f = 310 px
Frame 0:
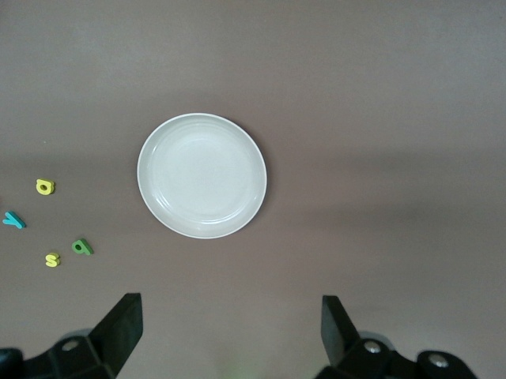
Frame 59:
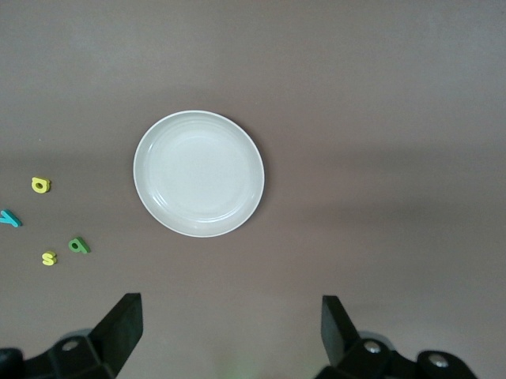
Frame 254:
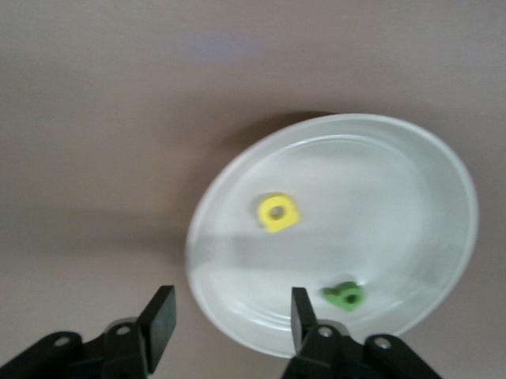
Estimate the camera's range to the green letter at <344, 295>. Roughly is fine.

Approximately 25 centimetres

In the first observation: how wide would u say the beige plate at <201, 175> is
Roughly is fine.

Approximately 20 centimetres

